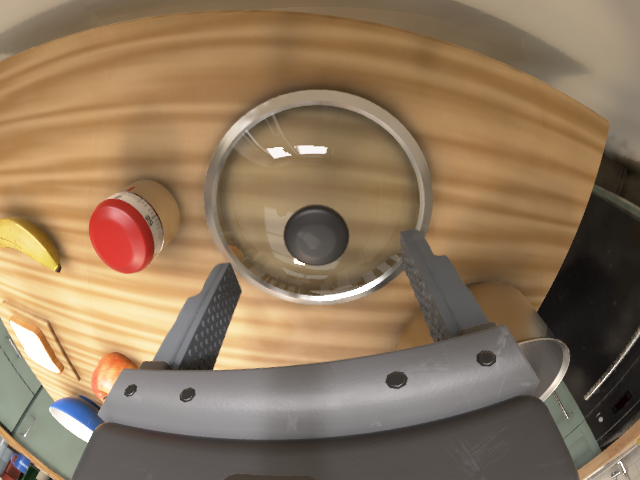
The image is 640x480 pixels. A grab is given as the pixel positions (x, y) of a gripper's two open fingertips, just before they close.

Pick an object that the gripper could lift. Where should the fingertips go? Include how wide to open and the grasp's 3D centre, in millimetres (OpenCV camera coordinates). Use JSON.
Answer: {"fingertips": [[106, 182], [166, 264]], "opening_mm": 84, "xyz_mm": [-147, -12, 205]}

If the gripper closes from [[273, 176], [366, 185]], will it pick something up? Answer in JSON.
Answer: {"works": false, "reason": "slips"}

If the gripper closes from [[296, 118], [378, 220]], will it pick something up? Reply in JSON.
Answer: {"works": false, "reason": "slips"}

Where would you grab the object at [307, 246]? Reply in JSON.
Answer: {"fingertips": [[274, 218], [362, 221]]}

